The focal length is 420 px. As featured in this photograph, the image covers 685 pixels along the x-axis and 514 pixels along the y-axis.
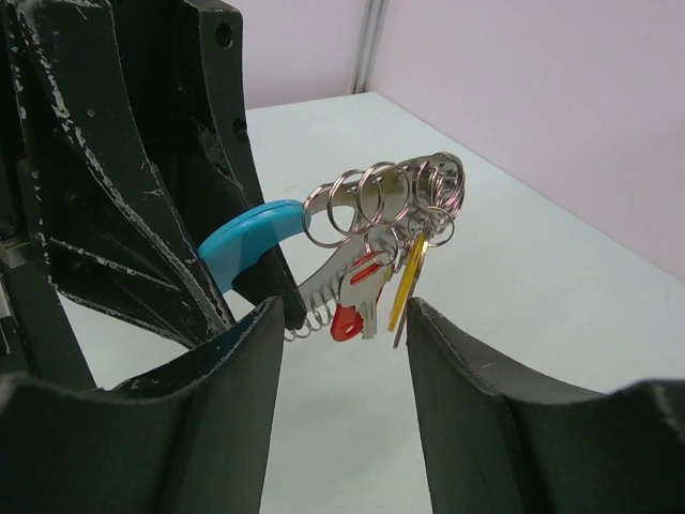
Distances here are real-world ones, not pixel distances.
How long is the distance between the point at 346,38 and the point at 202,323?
863 mm

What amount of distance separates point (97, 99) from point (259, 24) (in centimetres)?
72.1

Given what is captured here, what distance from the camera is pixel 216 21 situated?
0.456 ft

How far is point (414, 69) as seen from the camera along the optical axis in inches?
33.26

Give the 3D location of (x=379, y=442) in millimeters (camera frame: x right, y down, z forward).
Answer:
(27, 153, 349)

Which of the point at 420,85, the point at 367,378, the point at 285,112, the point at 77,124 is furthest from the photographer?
the point at 420,85

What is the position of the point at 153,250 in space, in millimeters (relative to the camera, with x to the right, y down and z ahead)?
(-64, -3, 138)

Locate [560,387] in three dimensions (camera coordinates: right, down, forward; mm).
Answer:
(37, 22, 72)

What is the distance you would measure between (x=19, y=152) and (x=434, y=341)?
0.136 metres

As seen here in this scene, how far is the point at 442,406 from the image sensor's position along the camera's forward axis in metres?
0.092

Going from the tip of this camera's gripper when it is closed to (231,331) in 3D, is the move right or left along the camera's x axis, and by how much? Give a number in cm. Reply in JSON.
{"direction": "left", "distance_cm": 2.9}

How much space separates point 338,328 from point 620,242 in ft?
2.110

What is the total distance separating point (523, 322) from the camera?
0.484 m

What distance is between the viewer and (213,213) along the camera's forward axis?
0.163 metres

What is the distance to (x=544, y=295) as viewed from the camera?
0.527 metres

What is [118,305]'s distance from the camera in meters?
0.155

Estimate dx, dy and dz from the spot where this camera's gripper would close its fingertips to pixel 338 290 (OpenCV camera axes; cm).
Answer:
(-0.2, -0.4, 1.9)

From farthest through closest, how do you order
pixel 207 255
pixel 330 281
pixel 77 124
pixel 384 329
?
pixel 384 329 > pixel 330 281 > pixel 207 255 > pixel 77 124

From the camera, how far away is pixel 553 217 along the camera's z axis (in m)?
0.673

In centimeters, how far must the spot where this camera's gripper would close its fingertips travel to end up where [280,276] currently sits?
2.7

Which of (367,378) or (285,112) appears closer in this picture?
(367,378)

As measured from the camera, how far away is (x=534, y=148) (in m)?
0.713

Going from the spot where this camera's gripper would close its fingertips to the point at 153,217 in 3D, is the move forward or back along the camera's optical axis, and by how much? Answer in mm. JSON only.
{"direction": "back", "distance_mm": 20}

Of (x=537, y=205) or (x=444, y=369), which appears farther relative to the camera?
(x=537, y=205)

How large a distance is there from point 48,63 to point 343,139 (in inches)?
26.13

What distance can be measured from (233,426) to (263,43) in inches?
31.69

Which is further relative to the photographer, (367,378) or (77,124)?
(367,378)
